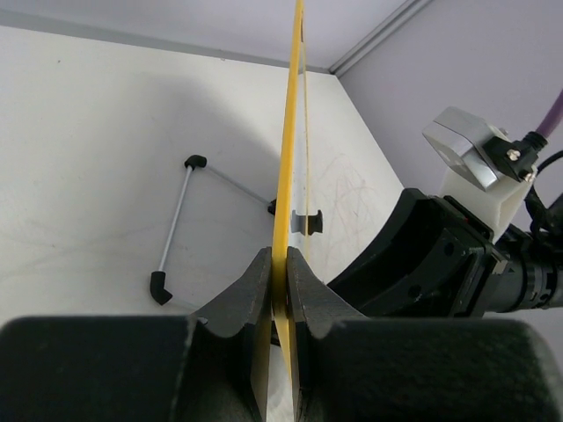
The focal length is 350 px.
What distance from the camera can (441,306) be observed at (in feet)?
0.66

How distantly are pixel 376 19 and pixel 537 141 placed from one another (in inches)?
27.89

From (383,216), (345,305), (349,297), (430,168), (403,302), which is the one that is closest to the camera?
(345,305)

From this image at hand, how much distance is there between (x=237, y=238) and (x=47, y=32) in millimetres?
269

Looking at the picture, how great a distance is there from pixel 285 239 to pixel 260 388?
0.07 metres

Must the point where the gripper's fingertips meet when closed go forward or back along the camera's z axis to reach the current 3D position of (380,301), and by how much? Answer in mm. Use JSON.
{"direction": "forward", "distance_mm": 71}

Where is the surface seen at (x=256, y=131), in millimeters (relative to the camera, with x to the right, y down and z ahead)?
(-34, -122, 478)

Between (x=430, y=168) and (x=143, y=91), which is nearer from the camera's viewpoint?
(x=143, y=91)

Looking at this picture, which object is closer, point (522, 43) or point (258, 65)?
point (258, 65)

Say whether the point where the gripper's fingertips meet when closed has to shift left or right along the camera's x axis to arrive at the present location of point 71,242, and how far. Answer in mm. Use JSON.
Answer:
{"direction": "left", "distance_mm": 150}

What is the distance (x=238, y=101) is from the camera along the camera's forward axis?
0.48 meters

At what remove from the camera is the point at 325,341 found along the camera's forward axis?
0.118 feet

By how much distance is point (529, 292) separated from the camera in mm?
217

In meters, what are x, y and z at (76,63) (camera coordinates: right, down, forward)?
(-0.197, -0.148, 0.321)

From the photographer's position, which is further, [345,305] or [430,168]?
[430,168]

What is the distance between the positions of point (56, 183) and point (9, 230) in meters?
0.05

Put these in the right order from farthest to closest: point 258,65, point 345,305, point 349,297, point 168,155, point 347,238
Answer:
point 258,65 → point 347,238 → point 168,155 → point 349,297 → point 345,305

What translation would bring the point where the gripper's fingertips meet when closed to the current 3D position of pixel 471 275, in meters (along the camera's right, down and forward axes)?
(0.113, 0.017, 0.043)

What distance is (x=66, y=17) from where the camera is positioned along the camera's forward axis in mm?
347

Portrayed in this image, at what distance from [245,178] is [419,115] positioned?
59.3 cm

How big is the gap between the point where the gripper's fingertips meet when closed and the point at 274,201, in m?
0.28

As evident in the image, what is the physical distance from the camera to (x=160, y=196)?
1.031 ft

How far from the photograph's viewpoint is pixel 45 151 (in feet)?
0.86

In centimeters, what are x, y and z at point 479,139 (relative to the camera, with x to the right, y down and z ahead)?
(11.6, -4.5, 19.2)

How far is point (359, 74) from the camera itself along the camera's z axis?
2.869 feet

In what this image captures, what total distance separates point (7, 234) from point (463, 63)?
33.83 inches

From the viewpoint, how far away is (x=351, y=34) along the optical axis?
2.495 feet
